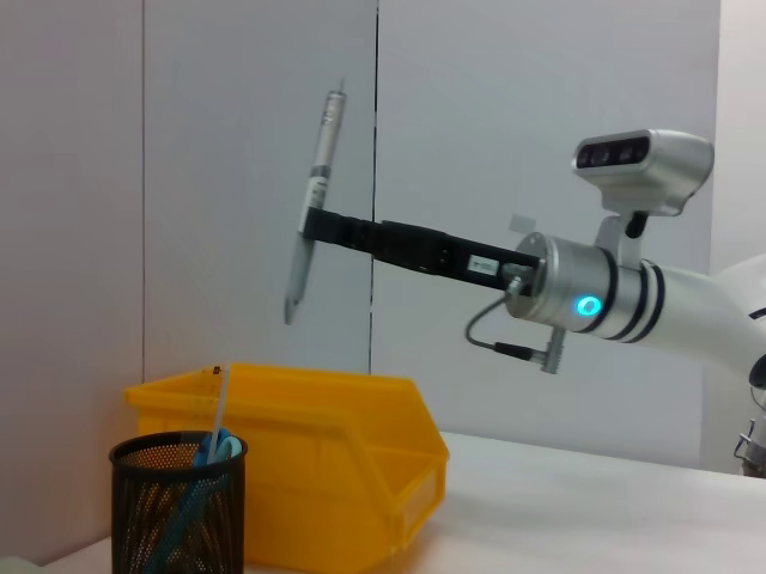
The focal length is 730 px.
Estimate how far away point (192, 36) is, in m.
0.643
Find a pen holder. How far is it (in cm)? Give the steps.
Pixel: (177, 504)
Edge pixels: (111, 499), (244, 499)
Span in the image = 244 - 111 = 133 px
Physical span ≈ 7.7 cm
Depth = focal length * physical span / span in the image = 730 * 7.7 / 133 = 42.3 cm
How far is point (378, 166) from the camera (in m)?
0.952
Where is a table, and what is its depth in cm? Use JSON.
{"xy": [563, 508], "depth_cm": 66.7}
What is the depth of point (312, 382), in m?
0.637
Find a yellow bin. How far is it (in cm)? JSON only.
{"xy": [341, 459], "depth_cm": 49.4}
